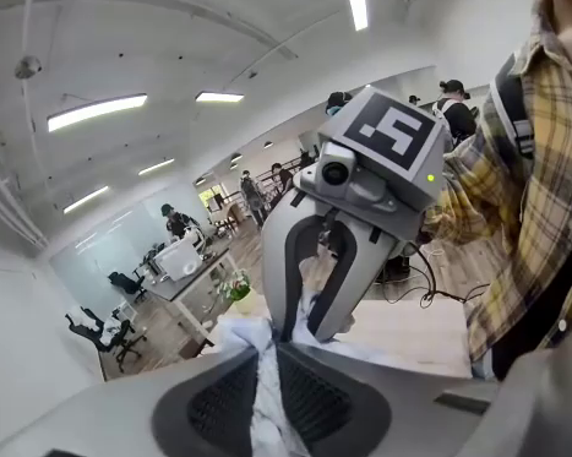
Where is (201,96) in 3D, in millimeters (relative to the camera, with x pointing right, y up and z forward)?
(-1166, 1980, 2289)

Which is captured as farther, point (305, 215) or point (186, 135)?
point (186, 135)

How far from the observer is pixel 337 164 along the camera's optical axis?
0.419 ft

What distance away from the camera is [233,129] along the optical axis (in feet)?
14.276

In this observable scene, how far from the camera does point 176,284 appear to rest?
146.0cm

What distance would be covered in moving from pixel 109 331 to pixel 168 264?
1.549 meters

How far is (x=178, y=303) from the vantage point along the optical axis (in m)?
1.296

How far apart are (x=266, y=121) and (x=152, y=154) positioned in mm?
3140

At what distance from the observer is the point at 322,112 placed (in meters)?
3.996

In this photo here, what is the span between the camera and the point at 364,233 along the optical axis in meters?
0.135

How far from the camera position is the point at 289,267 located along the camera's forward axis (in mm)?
132

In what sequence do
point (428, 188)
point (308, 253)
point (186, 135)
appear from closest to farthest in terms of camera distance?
1. point (428, 188)
2. point (308, 253)
3. point (186, 135)

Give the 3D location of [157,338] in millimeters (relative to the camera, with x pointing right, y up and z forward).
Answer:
(-1775, -1510, 1923)

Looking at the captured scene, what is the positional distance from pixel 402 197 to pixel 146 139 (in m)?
5.416

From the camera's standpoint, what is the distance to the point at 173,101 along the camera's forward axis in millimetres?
2942

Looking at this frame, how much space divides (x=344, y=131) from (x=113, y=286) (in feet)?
17.182

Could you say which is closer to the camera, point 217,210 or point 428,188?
point 428,188
